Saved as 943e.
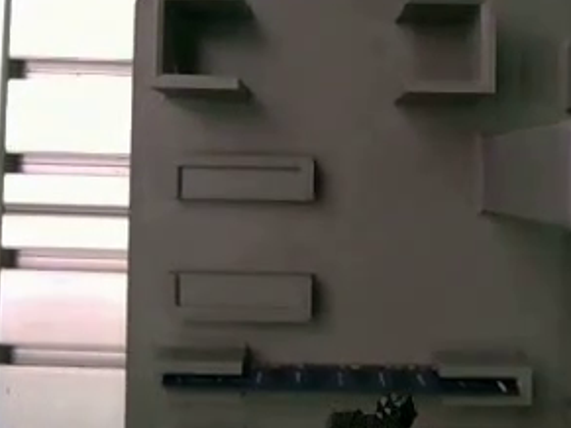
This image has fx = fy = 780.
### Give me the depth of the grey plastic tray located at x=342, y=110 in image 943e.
0.316 m

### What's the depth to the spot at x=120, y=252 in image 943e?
0.329 m

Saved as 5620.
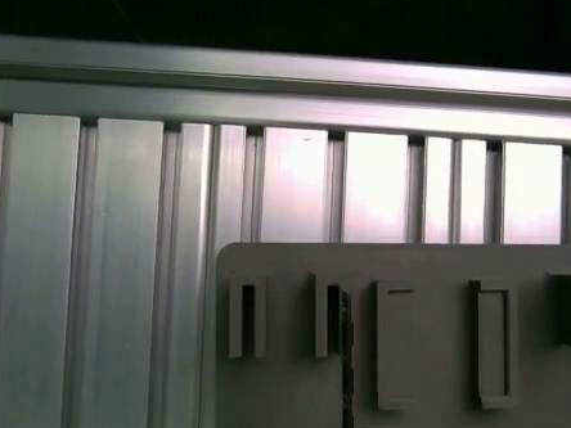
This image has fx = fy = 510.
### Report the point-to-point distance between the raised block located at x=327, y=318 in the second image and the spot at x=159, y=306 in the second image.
0.079 m

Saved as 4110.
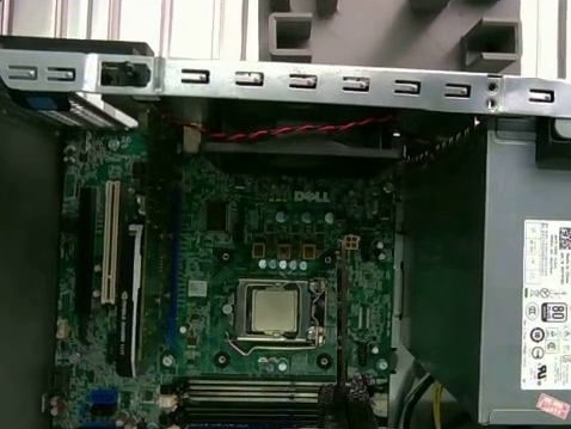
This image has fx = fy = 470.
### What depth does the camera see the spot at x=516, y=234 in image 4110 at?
0.209 m

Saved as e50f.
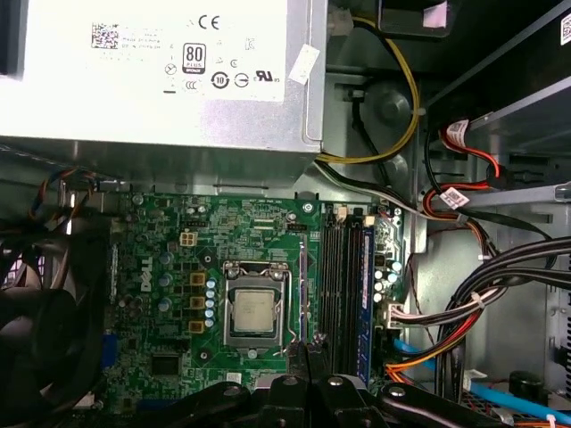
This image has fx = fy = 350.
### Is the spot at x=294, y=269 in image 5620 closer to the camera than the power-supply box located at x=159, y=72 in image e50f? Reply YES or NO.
NO

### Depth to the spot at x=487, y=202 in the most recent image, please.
0.198 m

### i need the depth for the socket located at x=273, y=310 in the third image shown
0.344 m

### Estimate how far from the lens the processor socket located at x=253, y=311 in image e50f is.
0.270 m

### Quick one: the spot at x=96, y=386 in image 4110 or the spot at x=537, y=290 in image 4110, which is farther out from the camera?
The spot at x=96, y=386 in image 4110

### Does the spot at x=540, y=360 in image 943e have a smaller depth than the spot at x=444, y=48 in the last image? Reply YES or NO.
NO

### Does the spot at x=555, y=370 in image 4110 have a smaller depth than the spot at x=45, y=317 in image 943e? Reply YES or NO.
YES

